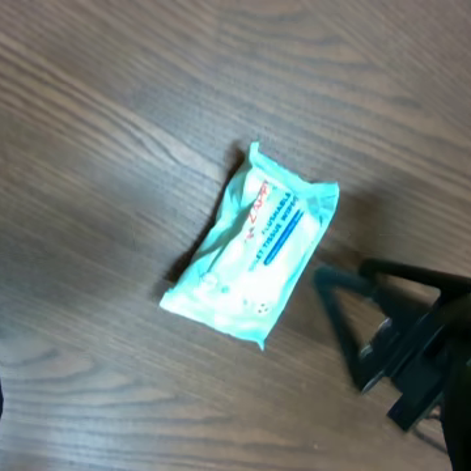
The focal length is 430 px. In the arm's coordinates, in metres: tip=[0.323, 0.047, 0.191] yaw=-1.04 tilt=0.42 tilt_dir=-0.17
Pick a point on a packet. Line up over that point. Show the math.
Packet: at (230, 293)
Where the gripper would land: (133, 245)
Offset right in the picture ≈ 0.059 m
Offset up in the picture ≈ -0.029 m
Picture right, in the arm's axes = (cos(yaw), sin(yaw)) = (cos(-1.04), sin(-1.04)) = (0.506, -0.862)
Picture up, in the arm's axes = (-sin(yaw), cos(yaw)) = (0.862, 0.506)
Move = offset right * picture right + offset up * picture up = 0.059 * (0.506, -0.862) + (-0.029) * (0.862, 0.506) = (0.005, -0.066) m
Goal = tip + move = (0.323, 0.047) + (0.005, -0.066) = (0.328, -0.019) m
Distance to move = sqrt(0.005^2 + (-0.066)^2) = 0.066 m
Lined up before moving (within 0.02 m)? 0.066 >= 0.02, so no
